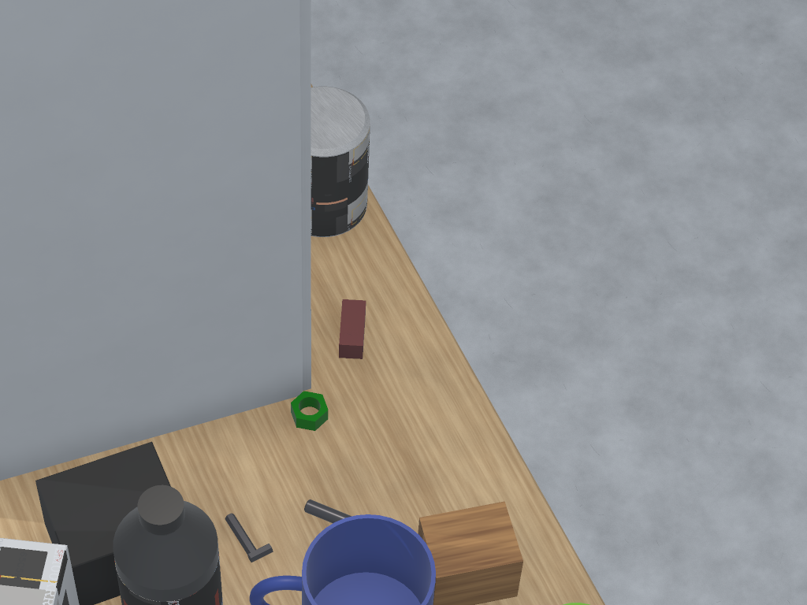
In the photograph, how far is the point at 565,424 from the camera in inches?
88.47

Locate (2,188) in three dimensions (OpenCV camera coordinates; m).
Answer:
(-0.249, -0.071, 1.231)

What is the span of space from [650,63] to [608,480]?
2.119 feet

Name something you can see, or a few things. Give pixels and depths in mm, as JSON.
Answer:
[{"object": "block", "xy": [473, 554], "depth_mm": 1400}, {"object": "bottle", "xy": [167, 552], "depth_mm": 1295}]

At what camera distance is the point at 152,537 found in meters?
1.29

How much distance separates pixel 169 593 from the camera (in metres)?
1.31

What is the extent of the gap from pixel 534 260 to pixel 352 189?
2.693 ft

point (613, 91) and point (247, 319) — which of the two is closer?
point (247, 319)

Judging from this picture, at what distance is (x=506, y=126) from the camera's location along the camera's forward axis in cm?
251.3

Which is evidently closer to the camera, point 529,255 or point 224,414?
point 224,414

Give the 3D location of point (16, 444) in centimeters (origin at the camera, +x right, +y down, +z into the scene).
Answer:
(-28.4, 10.5, 145.3)

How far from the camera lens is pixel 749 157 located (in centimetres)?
249.7

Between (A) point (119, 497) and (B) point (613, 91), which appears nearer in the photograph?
(A) point (119, 497)

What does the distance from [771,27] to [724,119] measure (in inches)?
7.25

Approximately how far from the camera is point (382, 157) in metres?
2.47

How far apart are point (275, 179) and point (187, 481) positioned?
28.6 centimetres

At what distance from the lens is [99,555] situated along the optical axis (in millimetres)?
1376

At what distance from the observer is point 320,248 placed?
162.5 centimetres
